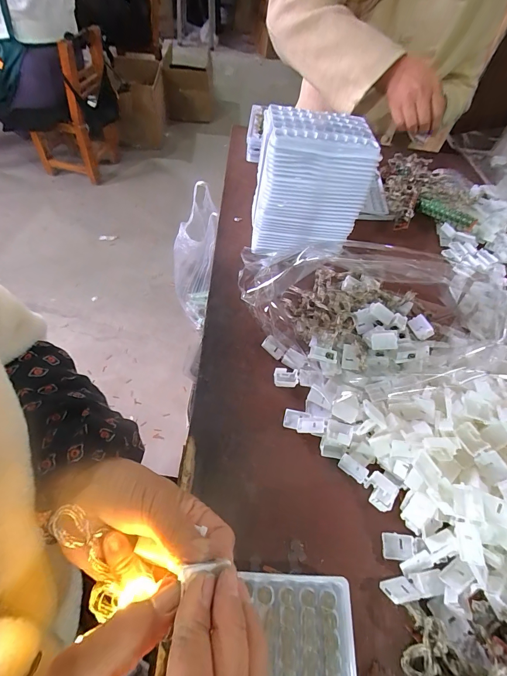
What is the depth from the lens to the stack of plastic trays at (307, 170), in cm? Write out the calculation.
Edge pixels: (284, 106), (284, 253)
Actual span across the view ≈ 19.6 cm
Apparent span = 253 - 106 = 147 px
Focal length ≈ 330 px
Distance from the camera = focal length × actual span / apparent span = 330 × 19.6 / 147 = 44.0 cm
